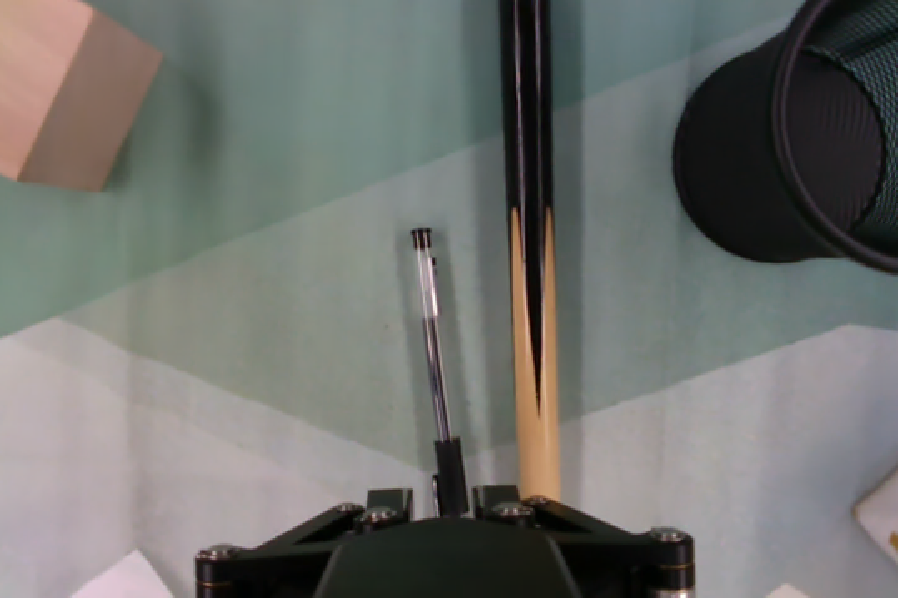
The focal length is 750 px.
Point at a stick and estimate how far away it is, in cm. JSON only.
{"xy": [527, 262], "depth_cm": 28.3}
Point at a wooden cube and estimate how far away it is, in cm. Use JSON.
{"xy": [30, 72], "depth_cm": 23.0}
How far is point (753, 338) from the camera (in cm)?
30.1
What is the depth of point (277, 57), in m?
0.29
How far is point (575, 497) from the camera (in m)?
0.30
